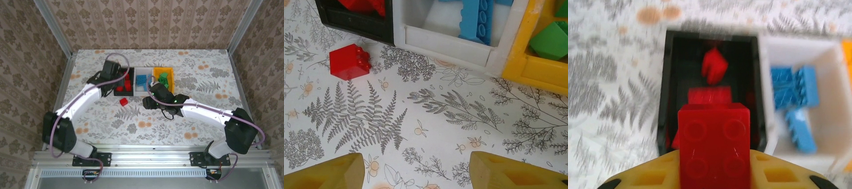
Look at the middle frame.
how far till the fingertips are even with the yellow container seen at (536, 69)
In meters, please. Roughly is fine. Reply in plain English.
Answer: The along-axis distance from the fingertips to the yellow container seen at (536, 69) works out to 0.08 m.
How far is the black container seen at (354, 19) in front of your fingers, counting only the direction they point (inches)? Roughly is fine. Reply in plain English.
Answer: Along the gripper's pointing direction, the black container seen at (354, 19) lies ahead of the fingertips by 7 in.
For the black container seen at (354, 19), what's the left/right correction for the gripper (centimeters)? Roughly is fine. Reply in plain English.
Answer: The sideways correction needed to align the end effector with the black container seen at (354, 19) is 7 cm left.
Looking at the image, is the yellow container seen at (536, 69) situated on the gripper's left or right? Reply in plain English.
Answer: In this image, the yellow container seen at (536, 69) sits on the gripper's right.
